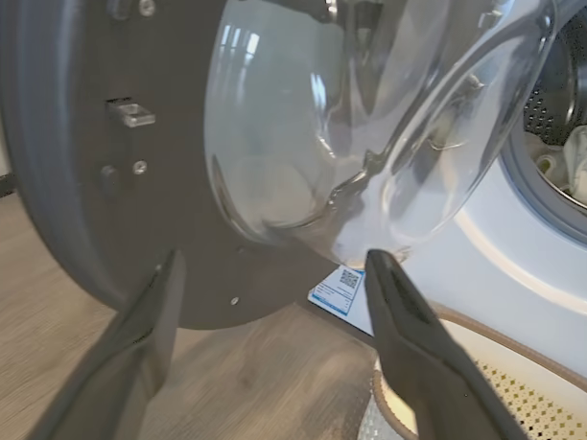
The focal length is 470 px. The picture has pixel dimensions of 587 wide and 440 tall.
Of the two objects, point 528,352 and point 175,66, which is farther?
point 528,352

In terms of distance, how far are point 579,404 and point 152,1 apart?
66.7 centimetres

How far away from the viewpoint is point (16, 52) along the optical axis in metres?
0.169

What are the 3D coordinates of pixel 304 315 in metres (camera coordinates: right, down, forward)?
(0.018, 0.165, 0.819)

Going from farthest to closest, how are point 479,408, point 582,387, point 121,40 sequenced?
point 582,387
point 121,40
point 479,408

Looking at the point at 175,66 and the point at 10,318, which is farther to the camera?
the point at 10,318

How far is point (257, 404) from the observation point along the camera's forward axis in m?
0.666

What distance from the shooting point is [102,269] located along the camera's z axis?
0.779 feet

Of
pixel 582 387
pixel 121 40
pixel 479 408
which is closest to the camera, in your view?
pixel 479 408

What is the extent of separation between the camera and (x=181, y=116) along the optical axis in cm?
21.6

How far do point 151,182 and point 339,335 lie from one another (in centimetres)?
62.2

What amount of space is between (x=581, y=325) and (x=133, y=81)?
59.5cm

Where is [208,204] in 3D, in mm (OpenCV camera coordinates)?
(-48, -8, 261)

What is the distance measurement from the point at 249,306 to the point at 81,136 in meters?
0.231

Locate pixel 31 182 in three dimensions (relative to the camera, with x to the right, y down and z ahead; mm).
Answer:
(-116, -16, 201)

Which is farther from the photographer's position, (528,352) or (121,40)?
(528,352)

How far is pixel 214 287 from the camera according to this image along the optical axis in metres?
0.326

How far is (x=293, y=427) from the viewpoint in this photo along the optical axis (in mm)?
645

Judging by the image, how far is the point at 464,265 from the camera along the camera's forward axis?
2.043 feet

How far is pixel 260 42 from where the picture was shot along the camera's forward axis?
0.200 meters

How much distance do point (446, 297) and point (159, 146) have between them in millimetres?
537

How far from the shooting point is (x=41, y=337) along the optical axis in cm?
68.9

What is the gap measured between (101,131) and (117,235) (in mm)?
60
